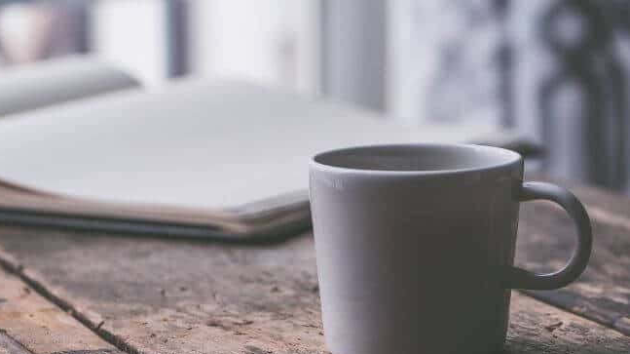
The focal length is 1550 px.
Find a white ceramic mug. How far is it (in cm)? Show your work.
Pixel: (425, 251)
Endpoints: (319, 280), (582, 206)
Size in pixels = √((582 − 319)² + (280 − 206)²) = 273 px
Real size ≈ 11.2 cm
Distance from the camera = focal length × real size / size in pixels = 1550 × 11.2 / 273 = 63.6 cm
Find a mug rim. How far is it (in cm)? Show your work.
Pixel: (491, 166)
Endpoints: (310, 162), (522, 158)
Size in pixels = √((522 − 310)² + (162 − 158)²) = 212 px
Real size ≈ 8.8 cm
Distance from the camera = focal length × real size / size in pixels = 1550 × 8.8 / 212 = 64.3 cm
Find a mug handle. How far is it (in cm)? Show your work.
Pixel: (577, 253)
Endpoints: (550, 289), (560, 187)
Size in pixels = √((560 − 550)² + (289 − 187)²) = 102 px
Real size ≈ 4.2 cm
Distance from the camera = focal length × real size / size in pixels = 1550 × 4.2 / 102 = 63.8 cm
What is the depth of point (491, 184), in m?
0.626
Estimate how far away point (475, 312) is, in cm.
63.8
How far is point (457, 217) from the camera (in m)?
0.623
